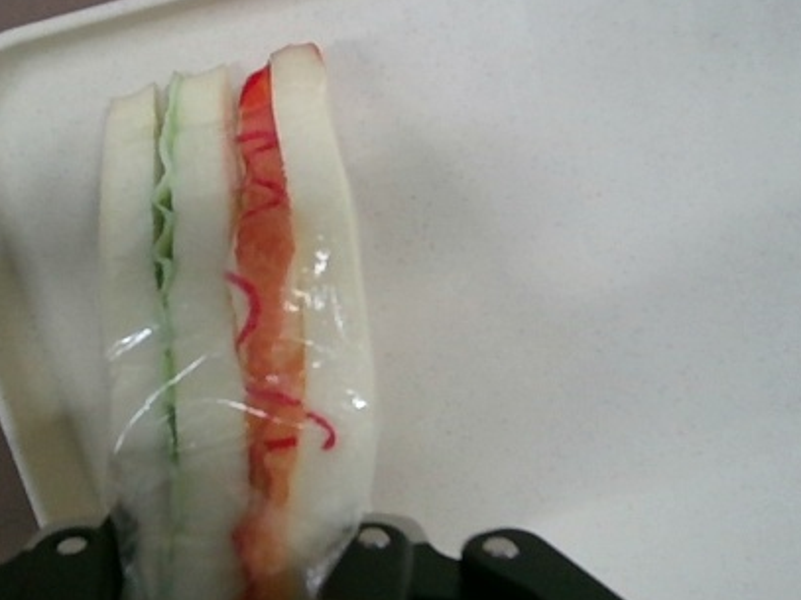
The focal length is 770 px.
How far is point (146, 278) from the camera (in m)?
0.13
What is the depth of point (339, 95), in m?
0.18
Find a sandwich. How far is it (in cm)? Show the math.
Location: (229, 329)
Edges: (106, 372), (373, 359)
Span in pixels = √((373 - 106)² + (372 - 359)²) = 267 px
True span ≈ 4.5 cm
Distance from the camera = focal length × true span / span in pixels = 770 × 4.5 / 267 = 13.0 cm
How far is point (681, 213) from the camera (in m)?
0.19
